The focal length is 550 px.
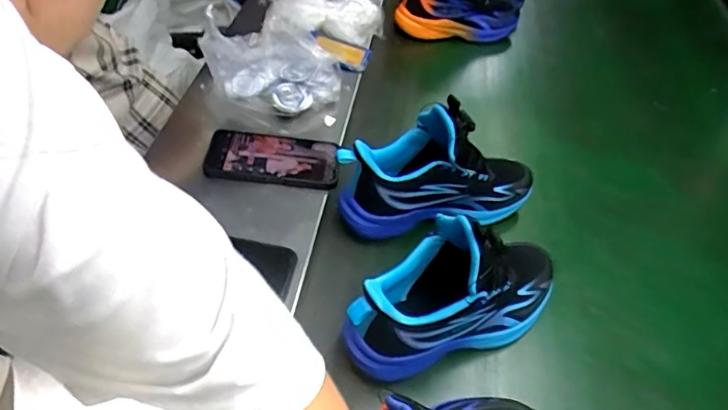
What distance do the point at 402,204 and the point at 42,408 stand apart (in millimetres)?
402

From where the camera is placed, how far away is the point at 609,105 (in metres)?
0.883

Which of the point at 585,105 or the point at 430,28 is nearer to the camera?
the point at 585,105

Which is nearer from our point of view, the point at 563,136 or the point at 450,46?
the point at 563,136

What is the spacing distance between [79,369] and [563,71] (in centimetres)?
90.0

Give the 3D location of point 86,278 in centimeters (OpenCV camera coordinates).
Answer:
(-10.7, 2.8, 21.0)

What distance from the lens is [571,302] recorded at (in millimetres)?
643

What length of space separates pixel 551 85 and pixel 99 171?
0.873 m

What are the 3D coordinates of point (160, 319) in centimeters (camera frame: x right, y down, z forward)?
(-8.5, 4.8, 22.6)

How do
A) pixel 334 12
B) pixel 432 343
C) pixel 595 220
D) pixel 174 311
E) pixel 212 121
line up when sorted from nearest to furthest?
1. pixel 174 311
2. pixel 432 343
3. pixel 595 220
4. pixel 212 121
5. pixel 334 12

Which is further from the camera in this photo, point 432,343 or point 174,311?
point 432,343

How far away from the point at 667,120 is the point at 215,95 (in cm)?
74.1

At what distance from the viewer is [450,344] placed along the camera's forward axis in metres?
0.542

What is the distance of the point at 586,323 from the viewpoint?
0.629 metres

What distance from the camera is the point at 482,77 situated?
3.330 feet

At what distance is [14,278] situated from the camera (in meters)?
0.210

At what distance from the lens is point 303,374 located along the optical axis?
0.260 m

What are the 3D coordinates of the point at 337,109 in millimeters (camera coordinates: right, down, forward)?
(-41, -147, 841)

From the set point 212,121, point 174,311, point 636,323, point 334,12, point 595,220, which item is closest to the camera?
point 174,311

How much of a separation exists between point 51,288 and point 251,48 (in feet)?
2.272

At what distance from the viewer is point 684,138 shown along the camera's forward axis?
0.920 meters

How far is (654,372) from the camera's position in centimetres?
59.0

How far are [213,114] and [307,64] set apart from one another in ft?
0.519
